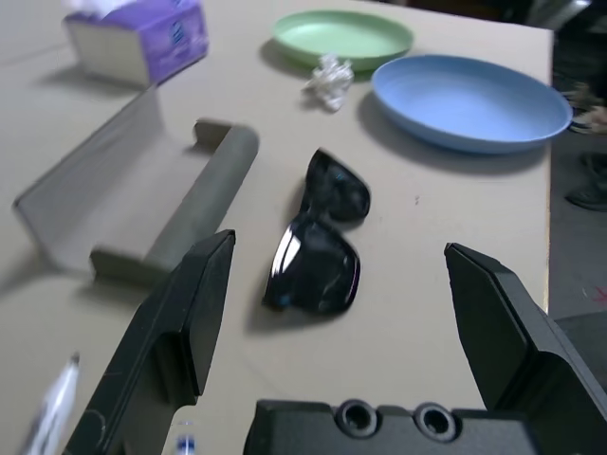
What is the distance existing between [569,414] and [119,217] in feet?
0.855

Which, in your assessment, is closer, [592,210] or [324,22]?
[324,22]

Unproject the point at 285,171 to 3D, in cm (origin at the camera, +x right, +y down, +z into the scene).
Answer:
(-1.5, -4.9, 31.4)

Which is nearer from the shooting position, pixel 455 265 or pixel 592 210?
pixel 455 265

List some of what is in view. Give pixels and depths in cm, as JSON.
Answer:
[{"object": "sunglasses", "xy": [319, 250], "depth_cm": 23.7}]

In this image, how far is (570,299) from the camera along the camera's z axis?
120.2 cm

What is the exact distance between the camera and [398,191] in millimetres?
297

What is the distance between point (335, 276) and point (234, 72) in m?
0.329

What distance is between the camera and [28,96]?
37.3 cm

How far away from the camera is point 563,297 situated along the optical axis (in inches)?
47.55

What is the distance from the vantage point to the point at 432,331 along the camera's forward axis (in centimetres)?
20.7

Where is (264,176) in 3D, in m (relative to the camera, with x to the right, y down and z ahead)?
(-0.032, -0.044, 0.308)

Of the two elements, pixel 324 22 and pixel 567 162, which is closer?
pixel 324 22

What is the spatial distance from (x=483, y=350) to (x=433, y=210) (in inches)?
7.79

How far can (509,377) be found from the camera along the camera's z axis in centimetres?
8.2

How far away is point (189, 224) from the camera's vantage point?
0.233m

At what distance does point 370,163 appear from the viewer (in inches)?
12.86

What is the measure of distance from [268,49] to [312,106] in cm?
16.4
